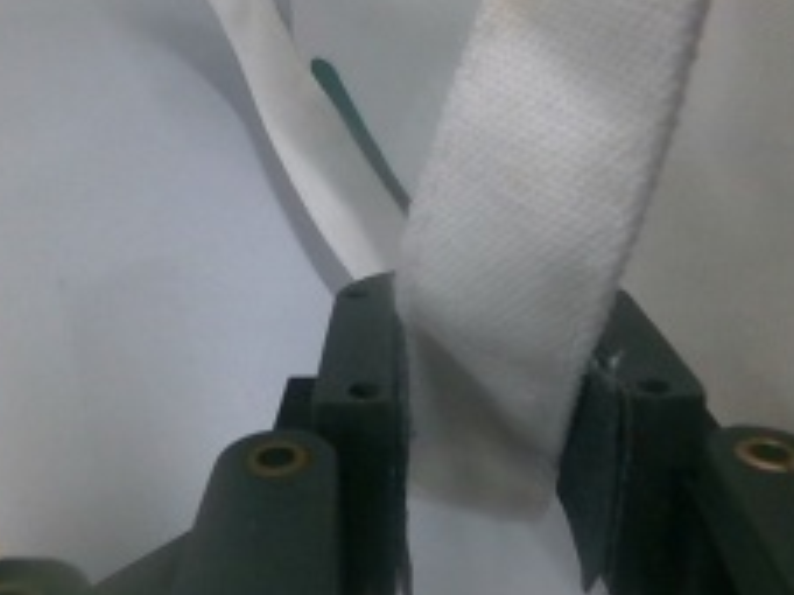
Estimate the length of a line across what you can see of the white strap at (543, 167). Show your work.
Physical size ≈ 2.3 cm
Opposite edges: (438, 133), (644, 201)
Apparent size = √((644 − 438)² + (201 − 133)²) = 217 px
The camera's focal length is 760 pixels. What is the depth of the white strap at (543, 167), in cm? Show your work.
Depth = focal length × physical size / apparent size = 760 × 2.3 / 217 = 8.1 cm
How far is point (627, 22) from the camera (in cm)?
7.2
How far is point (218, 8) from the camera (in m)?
0.256
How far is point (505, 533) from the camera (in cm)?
18.4
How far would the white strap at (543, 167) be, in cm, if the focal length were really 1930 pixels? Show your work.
Depth = focal length × physical size / apparent size = 1930 × 2.3 / 217 = 20.5 cm
